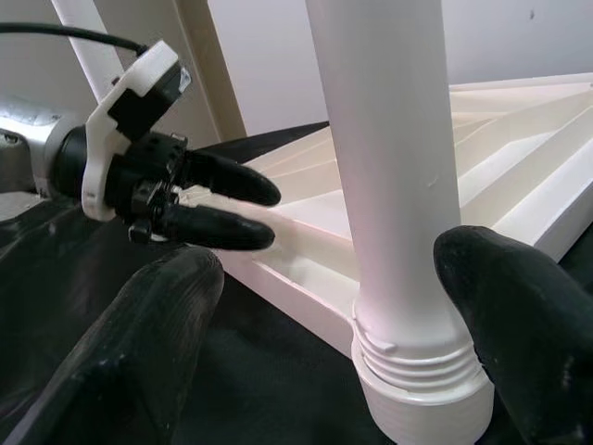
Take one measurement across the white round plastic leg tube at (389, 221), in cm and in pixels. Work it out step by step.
True size ≈ 3.6 cm
Endpoints: (351, 227), (459, 212)
Size in pixels = sqrt((459 - 351)^2 + (227 - 212)^2) = 109 px
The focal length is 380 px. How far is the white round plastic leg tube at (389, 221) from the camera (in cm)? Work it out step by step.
Distance = focal length * true size / size in pixels = 380 * 3.6 / 109 = 12.6 cm
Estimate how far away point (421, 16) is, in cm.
9.9
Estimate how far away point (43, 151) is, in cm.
21.6
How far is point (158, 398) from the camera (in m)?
0.06
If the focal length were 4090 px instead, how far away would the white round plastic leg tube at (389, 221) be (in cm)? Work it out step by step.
Distance = focal length * true size / size in pixels = 4090 * 3.6 / 109 = 135.1 cm
